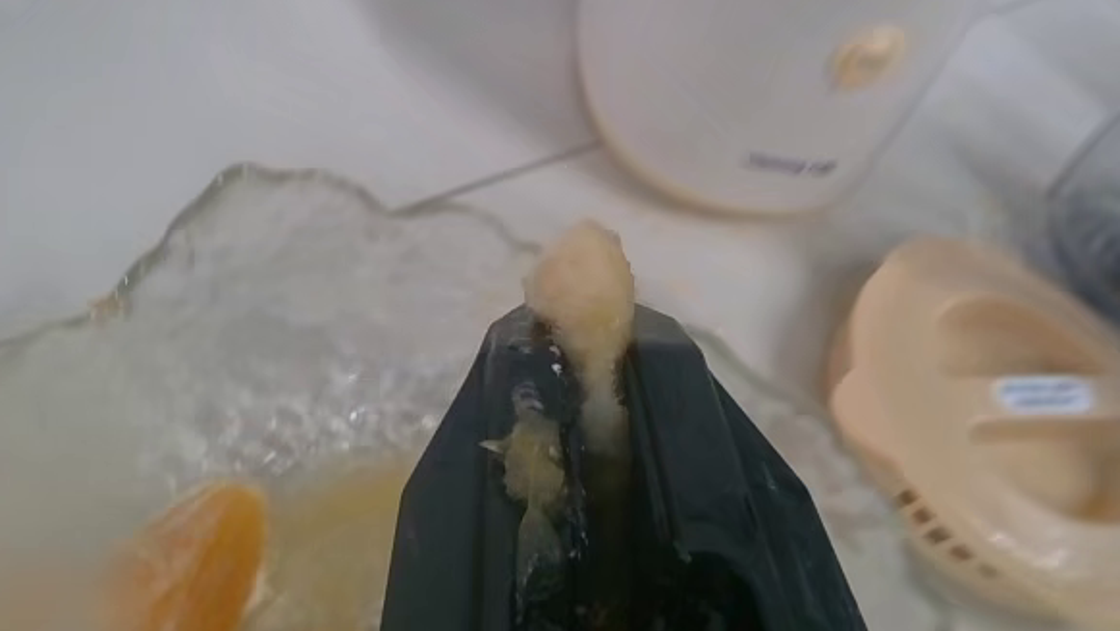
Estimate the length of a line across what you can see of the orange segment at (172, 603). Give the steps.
Physical size ≈ 2.9 cm
Opposite edges: (109, 596), (243, 612)
Apparent size = √((243 - 109)² + (612 - 596)²) = 135 px
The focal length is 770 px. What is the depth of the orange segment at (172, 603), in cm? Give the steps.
Distance from the camera = focal length × physical size / apparent size = 770 × 2.9 / 135 = 16.5 cm
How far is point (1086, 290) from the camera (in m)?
0.314
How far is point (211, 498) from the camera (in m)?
0.178
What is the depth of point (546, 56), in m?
0.333
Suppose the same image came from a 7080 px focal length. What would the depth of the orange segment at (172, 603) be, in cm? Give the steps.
Distance from the camera = focal length × physical size / apparent size = 7080 × 2.9 / 135 = 152.1 cm
